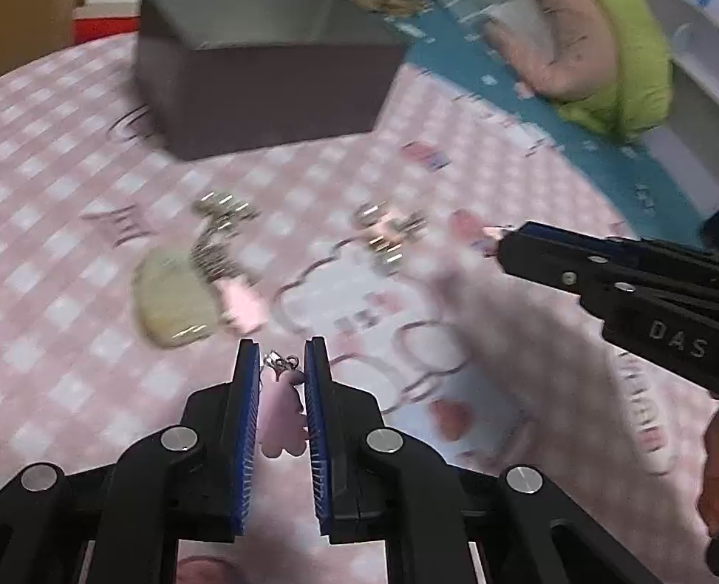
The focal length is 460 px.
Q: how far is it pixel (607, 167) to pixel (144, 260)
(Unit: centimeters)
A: 139.8 cm.
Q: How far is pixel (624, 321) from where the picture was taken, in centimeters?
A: 12.7 cm.
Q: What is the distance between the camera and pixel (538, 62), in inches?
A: 51.5 in.
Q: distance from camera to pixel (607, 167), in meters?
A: 1.222 m.
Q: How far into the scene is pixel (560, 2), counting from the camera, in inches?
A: 48.0 in.
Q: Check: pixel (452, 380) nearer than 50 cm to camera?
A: Yep.
